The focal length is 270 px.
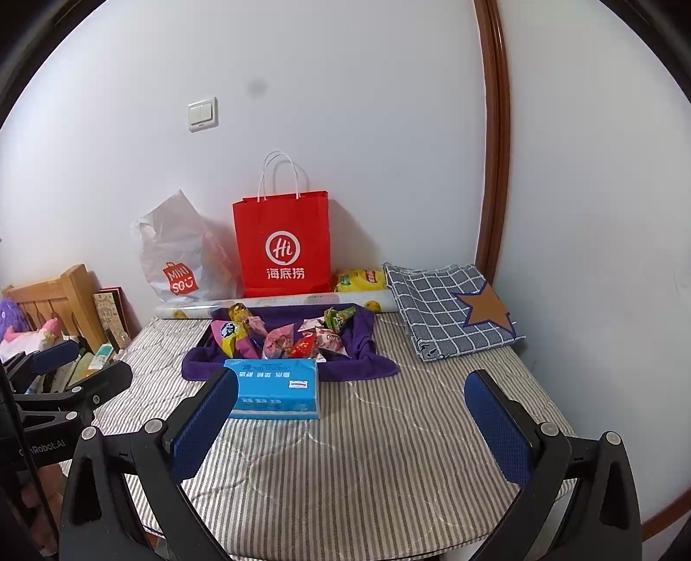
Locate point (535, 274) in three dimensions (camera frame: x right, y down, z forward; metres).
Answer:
(0.454, -0.020, 0.526)

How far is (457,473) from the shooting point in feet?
0.839

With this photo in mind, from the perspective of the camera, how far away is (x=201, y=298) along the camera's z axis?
0.615m

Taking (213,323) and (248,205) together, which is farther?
(248,205)

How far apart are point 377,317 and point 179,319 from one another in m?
0.513

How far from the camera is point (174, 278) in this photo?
0.592 meters

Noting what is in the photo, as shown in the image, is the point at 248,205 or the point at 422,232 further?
the point at 422,232

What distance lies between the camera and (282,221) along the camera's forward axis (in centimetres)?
58.9

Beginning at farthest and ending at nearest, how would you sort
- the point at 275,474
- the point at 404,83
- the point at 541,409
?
the point at 404,83 > the point at 541,409 > the point at 275,474

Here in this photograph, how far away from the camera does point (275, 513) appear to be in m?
0.213

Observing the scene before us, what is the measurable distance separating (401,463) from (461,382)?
0.190 m

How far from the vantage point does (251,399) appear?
0.326 metres

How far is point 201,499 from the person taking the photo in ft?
0.702

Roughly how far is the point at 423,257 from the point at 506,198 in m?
0.306

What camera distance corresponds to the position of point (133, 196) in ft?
1.991

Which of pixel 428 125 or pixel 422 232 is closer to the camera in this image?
pixel 428 125

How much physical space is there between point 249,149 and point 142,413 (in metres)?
0.633

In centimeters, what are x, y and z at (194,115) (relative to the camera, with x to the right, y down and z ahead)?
(-40.4, -44.5, 53.3)

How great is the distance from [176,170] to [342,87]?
1.620 feet

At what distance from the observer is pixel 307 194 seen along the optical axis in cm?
64.8

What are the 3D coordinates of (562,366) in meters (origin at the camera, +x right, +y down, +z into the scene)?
(0.461, 0.178, 0.409)

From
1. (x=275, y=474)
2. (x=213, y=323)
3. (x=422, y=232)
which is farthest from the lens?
(x=422, y=232)

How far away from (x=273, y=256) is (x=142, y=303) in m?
0.600
